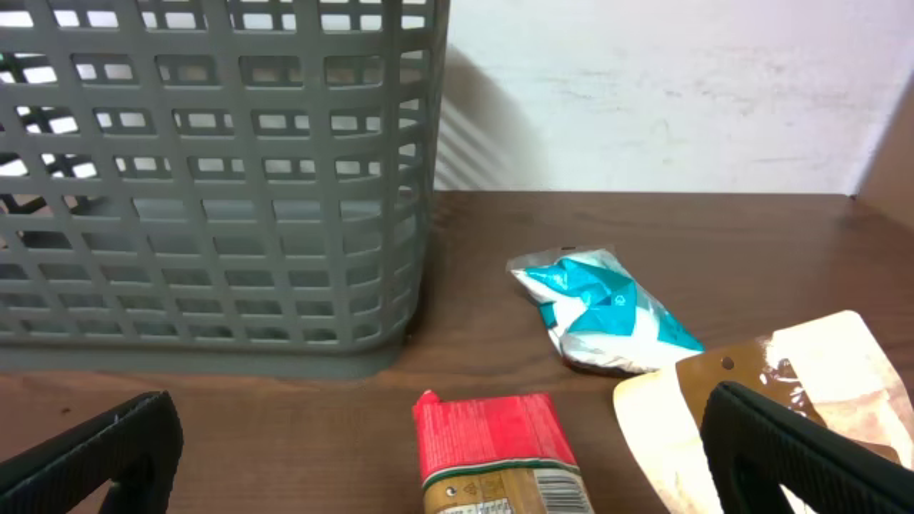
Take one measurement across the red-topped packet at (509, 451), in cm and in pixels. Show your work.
Real size ≈ 8.4 cm
Opposite edges: (419, 451), (571, 451)
Size in the image = 571 - 419 = 152 px
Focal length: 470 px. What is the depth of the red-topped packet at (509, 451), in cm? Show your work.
Distance from the camera = focal length · real size / size in the image = 470 · 8.4 / 152 = 26.0 cm
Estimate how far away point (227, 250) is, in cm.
25.8
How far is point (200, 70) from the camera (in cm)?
19.7
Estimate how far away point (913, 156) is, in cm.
53.7
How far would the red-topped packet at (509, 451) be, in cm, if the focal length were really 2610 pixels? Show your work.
Distance from the camera = focal length · real size / size in the image = 2610 · 8.4 / 152 = 144.2 cm
